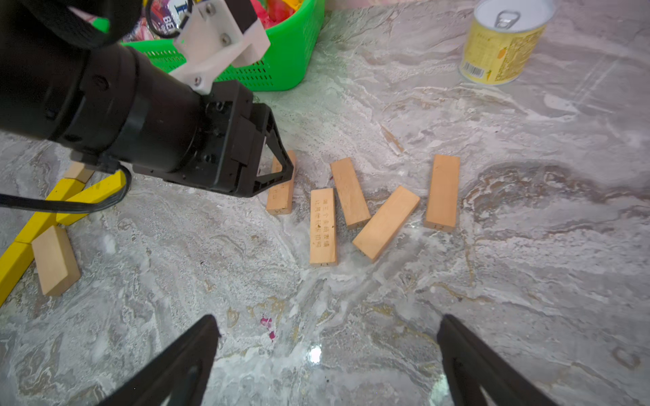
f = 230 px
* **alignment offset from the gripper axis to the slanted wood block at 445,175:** 0.12 meters right, 0.01 meters up
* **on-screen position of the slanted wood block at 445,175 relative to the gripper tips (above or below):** above
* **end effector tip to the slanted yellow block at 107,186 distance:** 0.37 meters
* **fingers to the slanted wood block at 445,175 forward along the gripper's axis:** 0.15 meters
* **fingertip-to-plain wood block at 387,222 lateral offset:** 0.06 meters right
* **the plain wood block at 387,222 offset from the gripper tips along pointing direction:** 0.12 meters
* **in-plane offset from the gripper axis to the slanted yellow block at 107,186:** 0.30 meters left, 0.04 meters down
